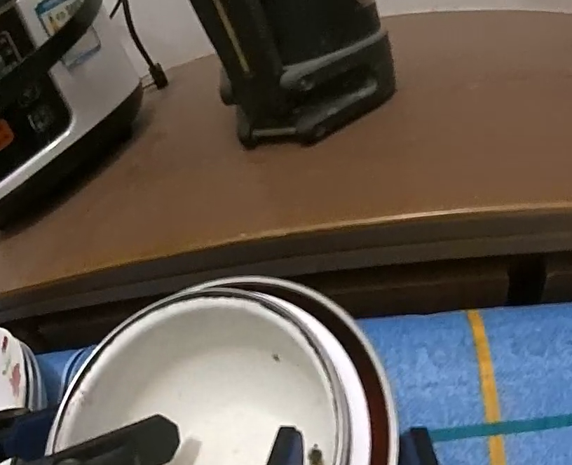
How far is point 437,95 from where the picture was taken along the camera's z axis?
0.859 feet

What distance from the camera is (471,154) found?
0.676 ft

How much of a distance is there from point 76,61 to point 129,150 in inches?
3.66

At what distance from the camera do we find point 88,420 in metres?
0.12

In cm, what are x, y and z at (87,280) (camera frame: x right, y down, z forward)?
(-11.9, 2.3, 23.8)

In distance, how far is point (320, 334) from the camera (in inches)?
4.44

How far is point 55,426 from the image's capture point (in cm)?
12.3

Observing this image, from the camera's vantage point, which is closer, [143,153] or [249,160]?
[249,160]

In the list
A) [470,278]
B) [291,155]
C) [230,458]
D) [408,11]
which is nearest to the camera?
[230,458]

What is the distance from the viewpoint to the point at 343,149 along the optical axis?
0.24m

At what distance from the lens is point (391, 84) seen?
0.27 m

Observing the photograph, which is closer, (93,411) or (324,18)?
(93,411)

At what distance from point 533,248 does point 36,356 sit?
31.0 centimetres

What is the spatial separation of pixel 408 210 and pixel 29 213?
0.33 meters

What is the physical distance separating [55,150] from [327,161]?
0.22 m

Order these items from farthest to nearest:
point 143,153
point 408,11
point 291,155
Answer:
point 408,11 > point 143,153 > point 291,155

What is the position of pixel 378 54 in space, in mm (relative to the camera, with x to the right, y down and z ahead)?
(54, -117, 256)

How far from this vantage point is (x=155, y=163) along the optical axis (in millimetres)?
303

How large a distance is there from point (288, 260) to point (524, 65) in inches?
9.35

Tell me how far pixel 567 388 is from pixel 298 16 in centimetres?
22.8

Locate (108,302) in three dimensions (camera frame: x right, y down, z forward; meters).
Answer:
(-0.113, 0.039, 0.253)

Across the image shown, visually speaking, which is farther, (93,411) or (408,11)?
(408,11)

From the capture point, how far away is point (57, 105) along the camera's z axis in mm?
299
